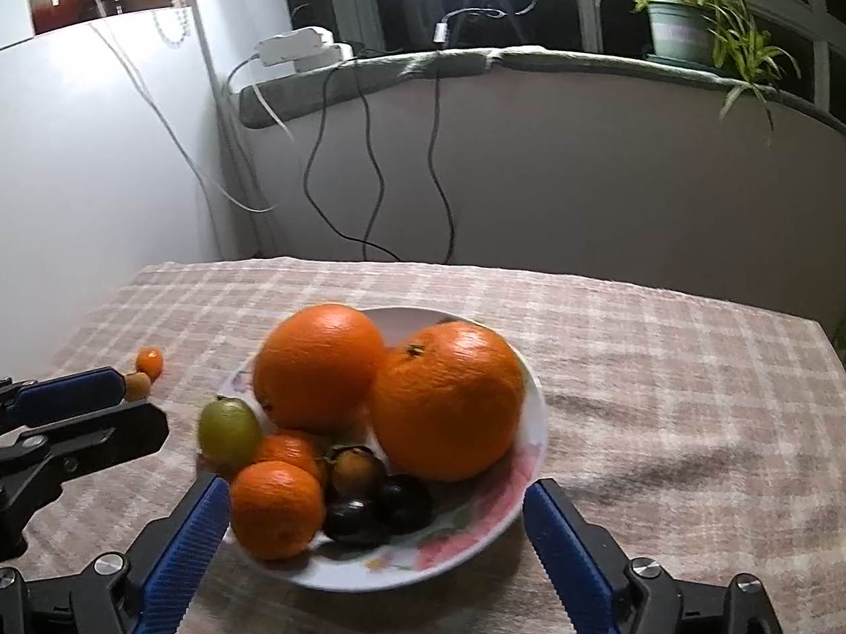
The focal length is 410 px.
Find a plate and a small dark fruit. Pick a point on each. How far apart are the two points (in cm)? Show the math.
Plate: pixel (473, 513), depth ≈ 16.2 cm
Small dark fruit: pixel (402, 501), depth ≈ 17.1 cm
Gap across the image ≈ 2.9 cm
Depth gap = 17.1 − 16.2 = 0.9 cm
Distance = √(gap across the image² + depth gap²) = √(2.9² + 0.9²) = 3.0 cm
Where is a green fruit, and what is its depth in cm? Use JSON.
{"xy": [228, 431], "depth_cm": 18.4}
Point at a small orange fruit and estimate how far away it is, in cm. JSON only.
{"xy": [276, 503], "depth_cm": 14.3}
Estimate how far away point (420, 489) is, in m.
0.175
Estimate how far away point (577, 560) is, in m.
0.078
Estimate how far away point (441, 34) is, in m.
0.438
